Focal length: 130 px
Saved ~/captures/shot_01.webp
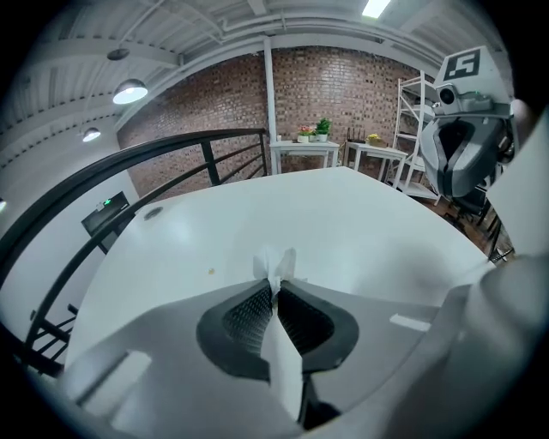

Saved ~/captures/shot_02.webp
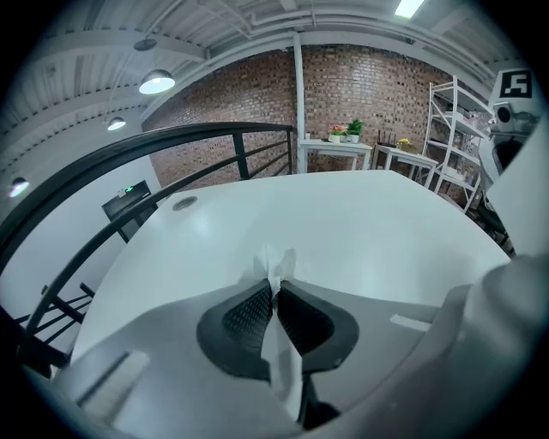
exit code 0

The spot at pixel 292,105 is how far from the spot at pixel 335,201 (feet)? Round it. 8 feet
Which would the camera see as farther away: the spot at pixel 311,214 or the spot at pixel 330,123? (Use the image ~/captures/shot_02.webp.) The spot at pixel 330,123
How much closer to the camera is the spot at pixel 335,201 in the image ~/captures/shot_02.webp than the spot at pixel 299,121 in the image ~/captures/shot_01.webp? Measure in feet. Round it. 5 feet
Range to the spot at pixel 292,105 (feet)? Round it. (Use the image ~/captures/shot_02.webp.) 6 feet
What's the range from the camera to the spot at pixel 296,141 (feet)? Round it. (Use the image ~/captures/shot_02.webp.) 7 feet
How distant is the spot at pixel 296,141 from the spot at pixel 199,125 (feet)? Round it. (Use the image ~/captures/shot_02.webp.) 7 feet
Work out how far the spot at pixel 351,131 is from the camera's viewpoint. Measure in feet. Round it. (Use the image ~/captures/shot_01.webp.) 6 feet
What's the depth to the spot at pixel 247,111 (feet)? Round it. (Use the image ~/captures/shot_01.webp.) 6 feet
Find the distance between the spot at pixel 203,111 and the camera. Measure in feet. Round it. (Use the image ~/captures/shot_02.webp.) 7 feet
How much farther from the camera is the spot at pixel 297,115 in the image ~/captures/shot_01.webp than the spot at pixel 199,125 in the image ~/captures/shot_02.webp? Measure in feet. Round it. 4 feet
